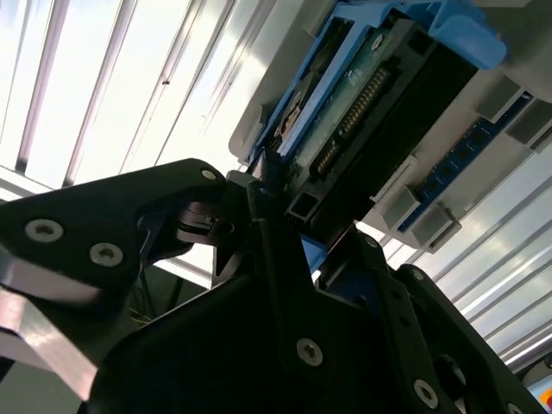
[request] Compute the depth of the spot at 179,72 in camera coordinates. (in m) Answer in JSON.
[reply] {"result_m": 0.253}
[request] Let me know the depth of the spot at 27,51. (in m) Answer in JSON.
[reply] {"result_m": 0.246}
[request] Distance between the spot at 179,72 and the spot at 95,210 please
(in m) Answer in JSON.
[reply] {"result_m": 0.202}
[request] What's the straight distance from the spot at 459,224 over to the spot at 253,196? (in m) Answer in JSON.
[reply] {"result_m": 0.235}
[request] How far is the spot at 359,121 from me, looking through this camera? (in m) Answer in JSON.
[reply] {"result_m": 0.107}
